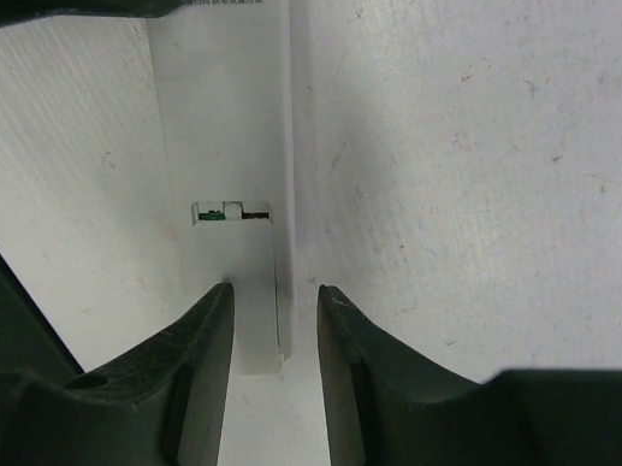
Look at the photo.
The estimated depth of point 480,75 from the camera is 0.140 metres.
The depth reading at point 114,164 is 0.153 metres.
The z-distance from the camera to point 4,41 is 0.135 metres.
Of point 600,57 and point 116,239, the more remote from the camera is point 116,239.
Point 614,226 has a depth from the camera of 0.162 metres.
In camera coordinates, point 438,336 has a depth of 0.185 metres.
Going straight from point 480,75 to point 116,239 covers 0.131 metres.
